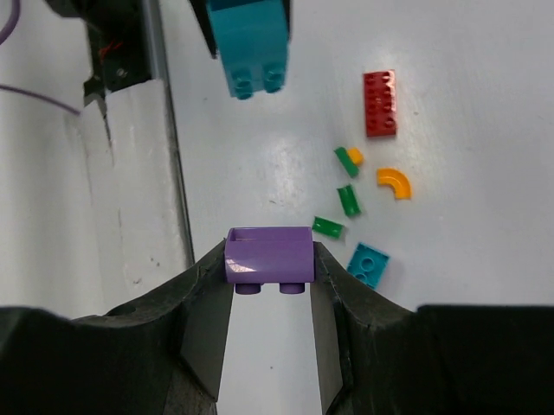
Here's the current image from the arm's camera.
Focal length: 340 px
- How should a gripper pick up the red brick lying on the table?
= Grip it by its two long sides.
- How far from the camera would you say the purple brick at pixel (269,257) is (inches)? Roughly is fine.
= 5
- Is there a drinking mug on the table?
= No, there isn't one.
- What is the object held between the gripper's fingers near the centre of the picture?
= It is a purple toy building brick.
